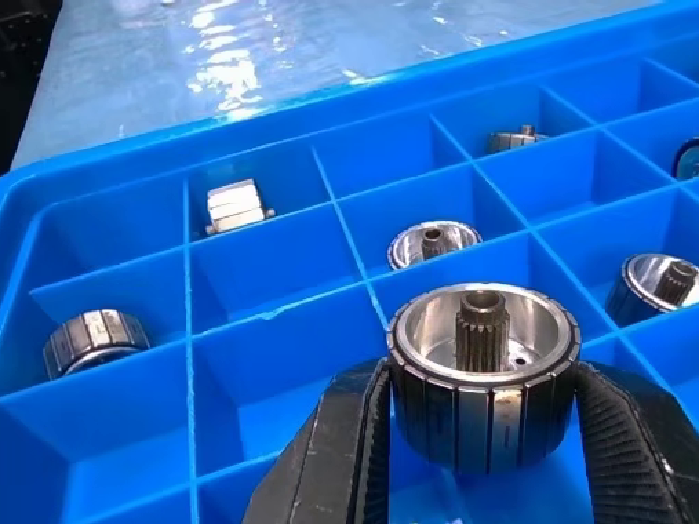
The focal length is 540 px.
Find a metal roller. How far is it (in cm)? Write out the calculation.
Pixel: (481, 361)
Endpoints: (483, 284), (483, 473)
Span in pixels = 473 - 284 = 189 px
Actual span ~ 3.4 cm
Distance from the camera = focal length * actual span / span in pixels = 540 * 3.4 / 189 = 9.7 cm
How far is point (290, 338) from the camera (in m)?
0.147
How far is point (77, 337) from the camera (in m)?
0.149
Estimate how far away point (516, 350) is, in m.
0.105
